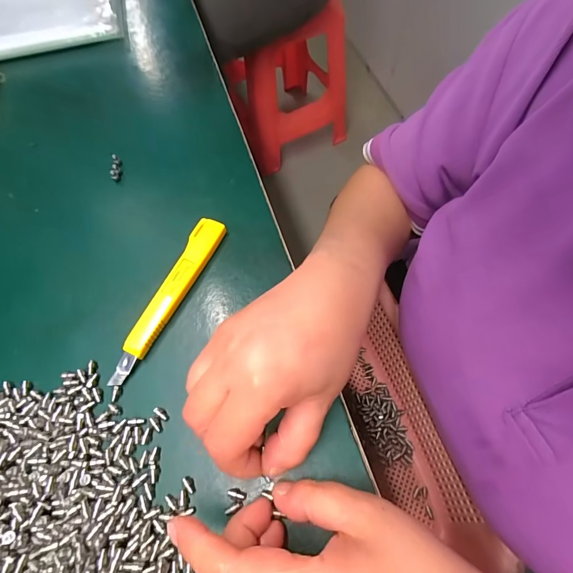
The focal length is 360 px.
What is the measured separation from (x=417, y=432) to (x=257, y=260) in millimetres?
233

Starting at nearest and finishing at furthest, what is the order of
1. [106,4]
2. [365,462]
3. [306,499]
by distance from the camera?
[306,499]
[365,462]
[106,4]

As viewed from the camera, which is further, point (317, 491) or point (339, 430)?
point (339, 430)

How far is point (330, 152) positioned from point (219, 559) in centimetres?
133.7

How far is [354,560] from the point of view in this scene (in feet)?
0.50

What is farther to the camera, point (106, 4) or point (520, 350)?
point (106, 4)

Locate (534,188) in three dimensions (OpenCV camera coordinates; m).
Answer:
(0.133, -0.052, 0.193)

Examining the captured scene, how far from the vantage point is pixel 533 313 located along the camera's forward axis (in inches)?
7.64

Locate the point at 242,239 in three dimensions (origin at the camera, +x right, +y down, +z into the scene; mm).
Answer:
(-35, -37, 285)

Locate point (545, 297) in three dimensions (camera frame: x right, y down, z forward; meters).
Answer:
(0.136, 0.006, 0.190)

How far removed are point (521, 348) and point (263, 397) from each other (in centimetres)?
14.3

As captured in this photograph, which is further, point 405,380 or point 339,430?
point 405,380

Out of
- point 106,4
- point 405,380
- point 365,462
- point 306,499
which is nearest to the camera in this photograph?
point 306,499

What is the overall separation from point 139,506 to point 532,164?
289mm

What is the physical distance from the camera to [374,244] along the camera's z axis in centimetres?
23.6

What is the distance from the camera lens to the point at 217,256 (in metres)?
0.28

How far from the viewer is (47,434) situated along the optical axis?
225mm

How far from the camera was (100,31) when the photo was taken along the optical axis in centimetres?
39.0

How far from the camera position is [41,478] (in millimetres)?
213

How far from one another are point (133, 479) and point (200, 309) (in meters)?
0.11

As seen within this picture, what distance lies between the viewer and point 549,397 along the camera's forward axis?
0.611 ft

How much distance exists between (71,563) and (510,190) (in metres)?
0.31

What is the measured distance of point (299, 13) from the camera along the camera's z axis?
91.1 cm
